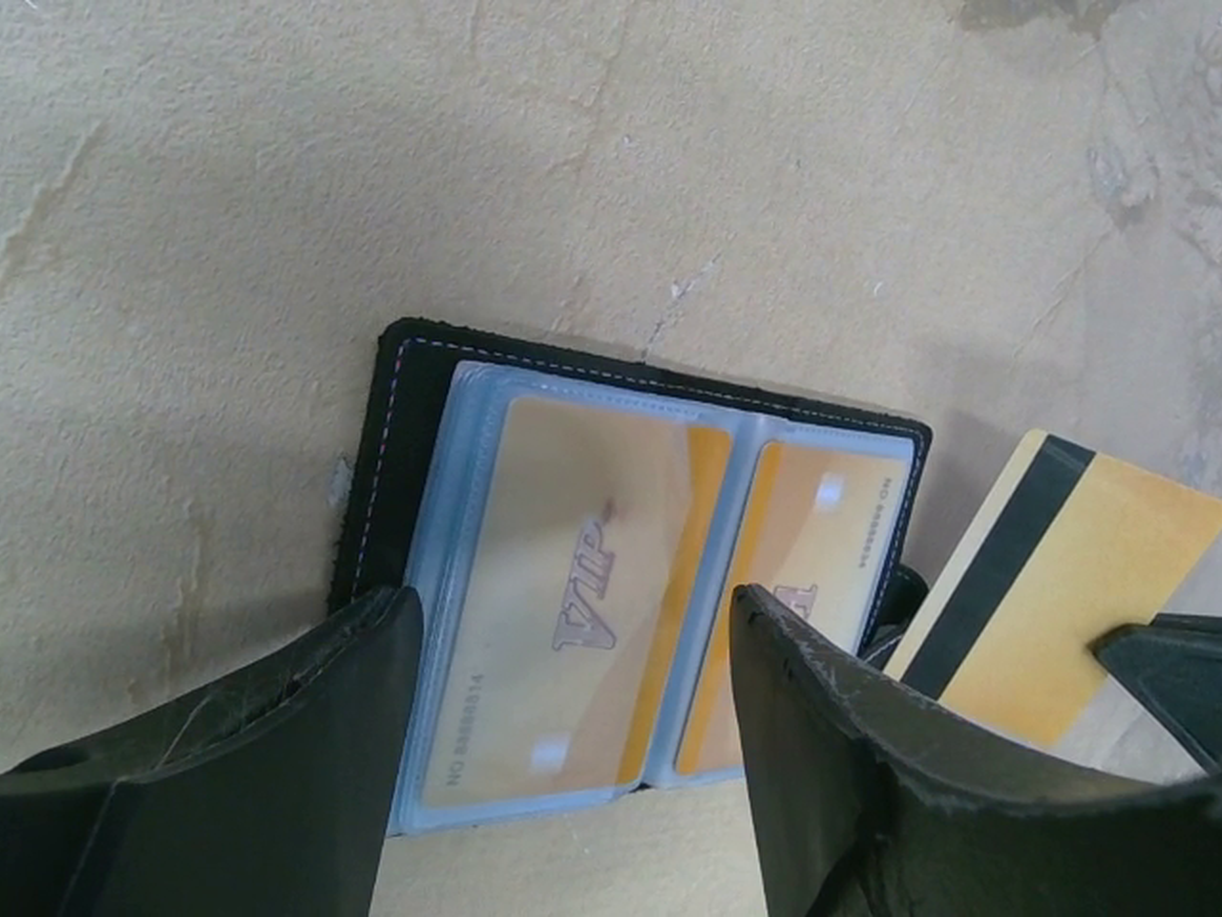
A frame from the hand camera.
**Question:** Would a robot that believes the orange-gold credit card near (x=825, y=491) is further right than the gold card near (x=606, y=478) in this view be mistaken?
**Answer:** no

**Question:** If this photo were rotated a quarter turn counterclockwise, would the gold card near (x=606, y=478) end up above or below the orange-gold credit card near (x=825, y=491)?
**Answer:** below

